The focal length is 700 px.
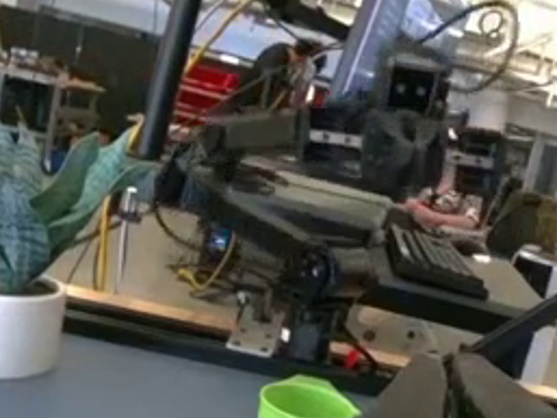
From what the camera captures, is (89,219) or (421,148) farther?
(89,219)

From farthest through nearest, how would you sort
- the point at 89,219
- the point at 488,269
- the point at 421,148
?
the point at 488,269 > the point at 89,219 > the point at 421,148

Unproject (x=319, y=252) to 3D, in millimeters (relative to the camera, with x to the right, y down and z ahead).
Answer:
(47, 48, 767)

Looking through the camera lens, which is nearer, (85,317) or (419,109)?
(419,109)

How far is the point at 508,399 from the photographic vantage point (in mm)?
82

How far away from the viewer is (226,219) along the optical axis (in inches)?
33.69

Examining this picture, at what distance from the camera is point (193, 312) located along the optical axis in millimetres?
884

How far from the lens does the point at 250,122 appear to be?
846 millimetres

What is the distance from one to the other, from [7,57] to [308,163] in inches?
198.34

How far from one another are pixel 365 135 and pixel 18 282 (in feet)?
1.105

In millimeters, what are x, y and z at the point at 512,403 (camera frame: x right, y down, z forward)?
(28, 24, 81)

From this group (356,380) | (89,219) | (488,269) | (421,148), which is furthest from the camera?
(488,269)

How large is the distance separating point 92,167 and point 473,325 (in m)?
0.710

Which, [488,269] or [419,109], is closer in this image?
[419,109]

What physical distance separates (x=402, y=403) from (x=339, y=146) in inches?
22.38

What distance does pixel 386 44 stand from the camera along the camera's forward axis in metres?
1.123

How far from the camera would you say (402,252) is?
1195 millimetres

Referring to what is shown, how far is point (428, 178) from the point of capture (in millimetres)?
598

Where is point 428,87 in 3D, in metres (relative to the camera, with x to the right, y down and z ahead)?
(0.140, -0.113, 0.649)

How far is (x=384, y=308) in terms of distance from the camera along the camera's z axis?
115.5 centimetres

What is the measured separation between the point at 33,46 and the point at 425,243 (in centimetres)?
454.5

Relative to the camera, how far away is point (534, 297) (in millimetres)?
1227

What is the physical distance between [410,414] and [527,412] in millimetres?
14
